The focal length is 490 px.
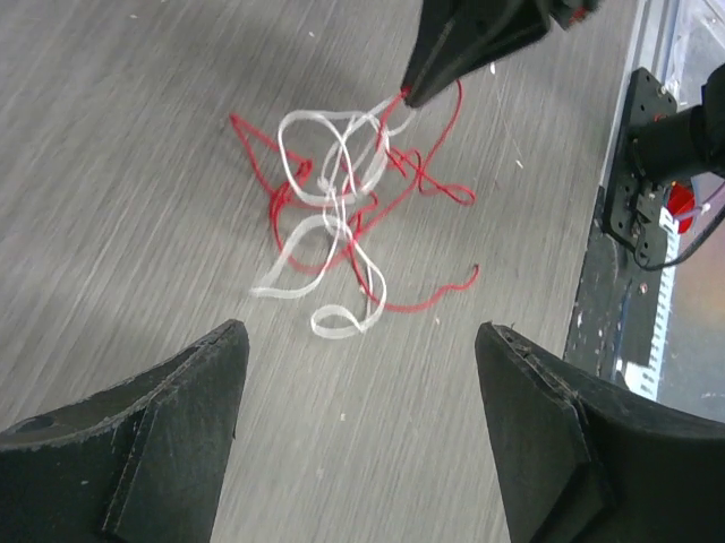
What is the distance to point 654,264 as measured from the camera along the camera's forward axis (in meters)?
0.47

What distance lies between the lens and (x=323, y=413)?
0.29 m

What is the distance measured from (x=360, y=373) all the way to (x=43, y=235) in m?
0.19

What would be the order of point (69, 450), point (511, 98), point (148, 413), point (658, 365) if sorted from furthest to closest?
1. point (658, 365)
2. point (511, 98)
3. point (148, 413)
4. point (69, 450)

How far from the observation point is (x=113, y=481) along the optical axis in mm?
71

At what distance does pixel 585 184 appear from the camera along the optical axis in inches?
17.42

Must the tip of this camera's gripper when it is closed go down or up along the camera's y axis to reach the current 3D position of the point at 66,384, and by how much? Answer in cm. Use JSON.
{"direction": "down", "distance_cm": 3.5}

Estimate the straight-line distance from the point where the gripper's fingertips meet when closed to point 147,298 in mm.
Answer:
158

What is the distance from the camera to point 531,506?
101mm

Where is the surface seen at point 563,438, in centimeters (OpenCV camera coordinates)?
(3.5, 2.9, 8.4)

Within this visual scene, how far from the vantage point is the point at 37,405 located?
231mm

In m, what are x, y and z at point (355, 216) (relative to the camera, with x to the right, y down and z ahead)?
(-0.005, -0.036, 0.324)

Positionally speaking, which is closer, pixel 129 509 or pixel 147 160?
pixel 129 509

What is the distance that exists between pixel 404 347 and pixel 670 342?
1.008 feet

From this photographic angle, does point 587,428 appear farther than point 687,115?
No

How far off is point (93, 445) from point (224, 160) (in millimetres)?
244

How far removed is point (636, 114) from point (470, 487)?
0.39 meters

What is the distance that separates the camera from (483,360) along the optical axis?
0.14 metres

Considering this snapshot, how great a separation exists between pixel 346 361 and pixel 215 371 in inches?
7.60

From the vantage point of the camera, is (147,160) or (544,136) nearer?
(147,160)

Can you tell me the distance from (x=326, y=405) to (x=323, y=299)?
0.212ft

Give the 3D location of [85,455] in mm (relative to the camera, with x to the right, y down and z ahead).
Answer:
(-36, 24, 64)

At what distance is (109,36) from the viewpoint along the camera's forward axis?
26.8 centimetres

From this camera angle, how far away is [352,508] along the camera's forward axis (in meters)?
0.30

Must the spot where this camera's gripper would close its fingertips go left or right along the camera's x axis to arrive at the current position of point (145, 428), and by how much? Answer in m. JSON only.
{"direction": "left", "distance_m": 0.037}

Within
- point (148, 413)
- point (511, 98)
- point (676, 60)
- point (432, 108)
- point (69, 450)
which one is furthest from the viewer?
point (676, 60)

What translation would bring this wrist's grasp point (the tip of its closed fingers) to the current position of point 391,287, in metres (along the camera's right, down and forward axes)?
(0.018, -0.008, 0.181)
